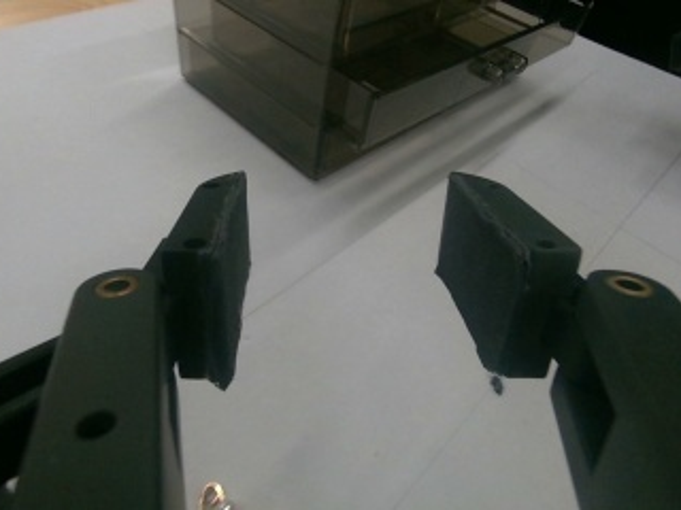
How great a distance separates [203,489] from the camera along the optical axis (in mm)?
152

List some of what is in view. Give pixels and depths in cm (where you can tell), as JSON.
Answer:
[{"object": "clear handle", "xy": [499, 62]}, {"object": "box", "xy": [335, 73], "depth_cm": 21.2}]

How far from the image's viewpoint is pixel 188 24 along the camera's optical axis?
271 millimetres

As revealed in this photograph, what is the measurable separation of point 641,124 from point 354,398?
32.6 cm

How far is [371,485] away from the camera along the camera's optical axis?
0.162 meters

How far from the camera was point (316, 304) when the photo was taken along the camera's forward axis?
8.15 inches

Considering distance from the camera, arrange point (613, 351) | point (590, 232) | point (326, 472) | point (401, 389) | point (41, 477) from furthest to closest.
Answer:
point (590, 232)
point (401, 389)
point (326, 472)
point (613, 351)
point (41, 477)

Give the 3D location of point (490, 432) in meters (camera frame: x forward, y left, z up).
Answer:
(0.182, -0.058, -0.069)

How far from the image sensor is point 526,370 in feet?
0.298

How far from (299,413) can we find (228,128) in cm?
18.3

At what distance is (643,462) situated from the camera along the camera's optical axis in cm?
5.5

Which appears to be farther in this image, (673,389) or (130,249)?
(130,249)

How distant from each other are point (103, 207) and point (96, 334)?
7.30 inches

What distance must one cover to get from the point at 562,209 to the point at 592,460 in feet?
0.776

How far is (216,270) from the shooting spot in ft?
0.263

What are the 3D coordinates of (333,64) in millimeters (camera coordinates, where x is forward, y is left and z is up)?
(207, 4, 86)

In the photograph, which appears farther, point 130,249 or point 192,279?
point 130,249

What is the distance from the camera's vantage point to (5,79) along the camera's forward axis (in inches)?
11.07
